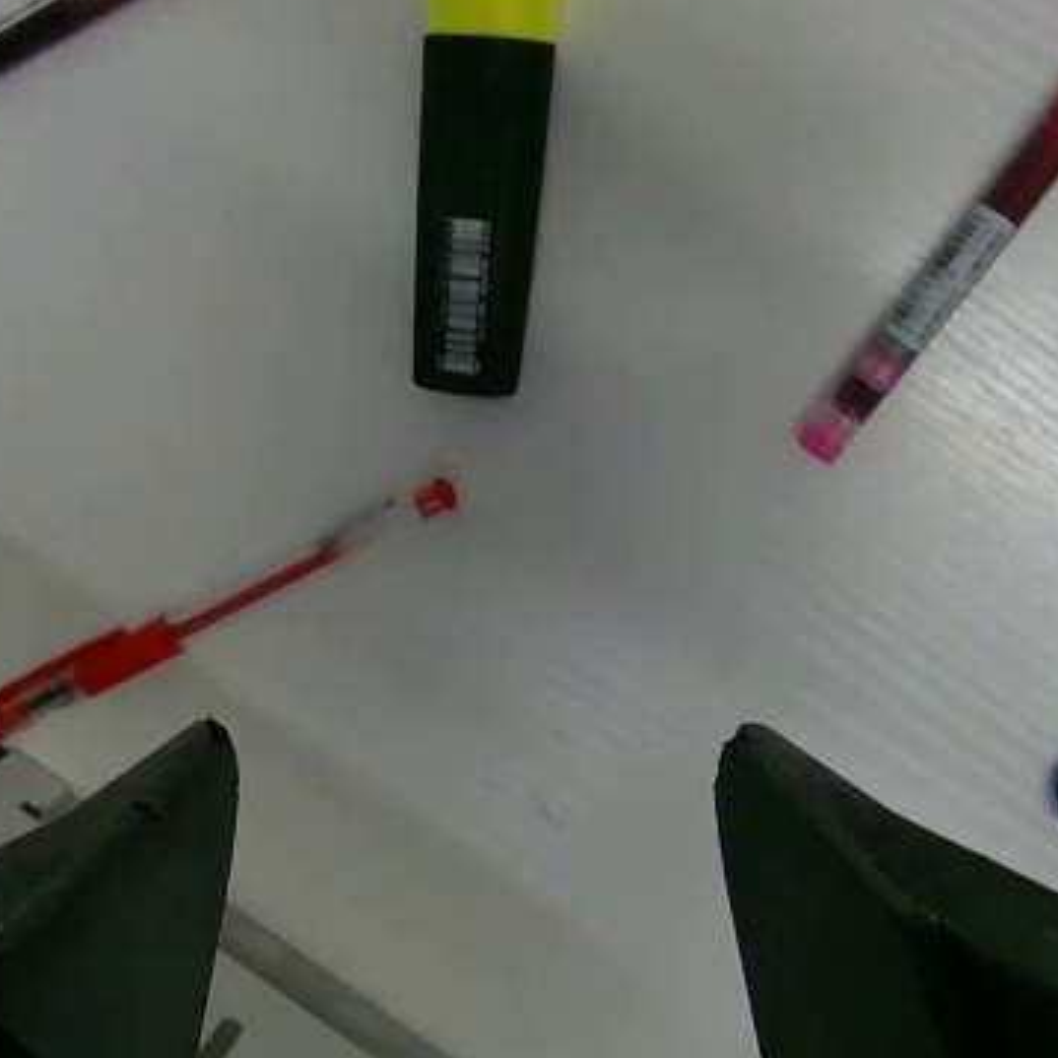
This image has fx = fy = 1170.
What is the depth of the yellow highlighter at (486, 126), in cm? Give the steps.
Real size ≈ 2.6 cm
Edge pixels: (423, 120), (546, 133)
Size in pixels = √((546 - 423)² + (133 - 120)²) = 124 px
Depth = focal length × real size / size in pixels = 1170 × 2.6 / 124 = 24.5 cm
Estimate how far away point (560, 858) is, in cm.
29.4
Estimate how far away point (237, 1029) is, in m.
0.285
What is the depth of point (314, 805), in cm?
30.6
